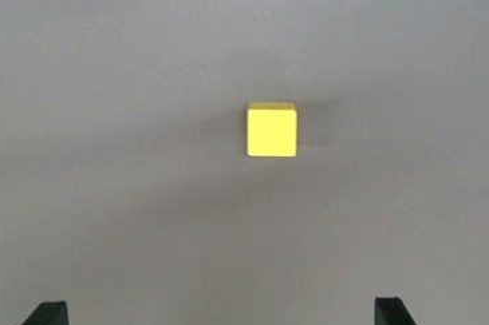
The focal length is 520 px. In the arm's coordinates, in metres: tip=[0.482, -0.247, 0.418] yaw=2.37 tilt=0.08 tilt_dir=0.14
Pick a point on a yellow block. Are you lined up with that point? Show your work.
Yellow block: at (272, 121)
Going straight down, the gripper lands at: (259, 113)
Offset right in the image ≈ 0.014 m
Offset up in the image ≈ -0.007 m
Image right, in the arm's axes = (cos(yaw), sin(yaw)) = (cos(2.37), sin(2.37)) = (-0.717, 0.697)
Image up, in the arm's axes = (-sin(yaw), cos(yaw)) = (-0.697, -0.717)
Move = offset right × image right + offset up × image up = 0.014 × (-0.717, 0.697) + (-0.007) × (-0.697, -0.717) = (-0.005, 0.015) m
Goal = tip + move = (0.482, -0.247) + (-0.005, 0.015) = (0.477, -0.232) m
Distance to move = √((-0.005)² + 0.015²) = 0.016 m
Lined up (within 0.02 m)? 0.016 < 0.02, so yes
